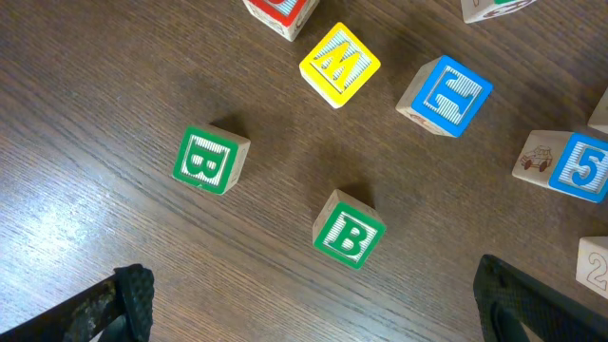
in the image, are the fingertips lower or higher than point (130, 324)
higher
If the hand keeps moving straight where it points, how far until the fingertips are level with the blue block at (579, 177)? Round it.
7 cm
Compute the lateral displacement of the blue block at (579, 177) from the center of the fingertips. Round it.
right: 14 cm
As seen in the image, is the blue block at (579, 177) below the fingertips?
no
